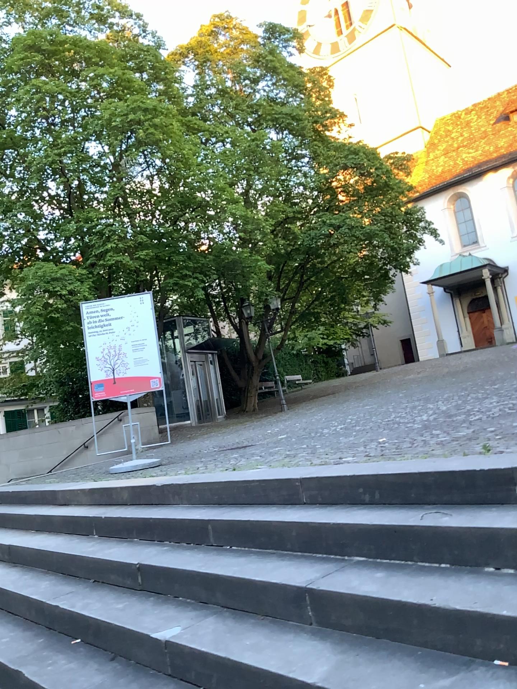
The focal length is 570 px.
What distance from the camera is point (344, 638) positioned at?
6.45ft

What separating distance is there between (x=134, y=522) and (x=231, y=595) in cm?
148

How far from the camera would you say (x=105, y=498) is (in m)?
4.38

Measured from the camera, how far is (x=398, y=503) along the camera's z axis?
2.53 m

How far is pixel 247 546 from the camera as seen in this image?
2.87m

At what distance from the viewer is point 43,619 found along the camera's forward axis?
3.18 m

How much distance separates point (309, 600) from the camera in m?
2.18

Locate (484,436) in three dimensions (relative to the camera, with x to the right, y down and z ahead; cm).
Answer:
(149, 65, 374)

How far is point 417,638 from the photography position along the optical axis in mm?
1828

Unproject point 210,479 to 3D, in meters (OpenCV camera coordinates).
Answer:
(-0.31, 0.94, 3.76)

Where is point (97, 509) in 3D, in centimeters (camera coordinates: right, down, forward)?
(-120, 129, 428)

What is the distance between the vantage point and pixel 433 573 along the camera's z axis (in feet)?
6.63

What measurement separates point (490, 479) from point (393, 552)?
495 millimetres

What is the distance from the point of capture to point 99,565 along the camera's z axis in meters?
3.45

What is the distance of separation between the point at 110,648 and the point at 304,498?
3.84 ft
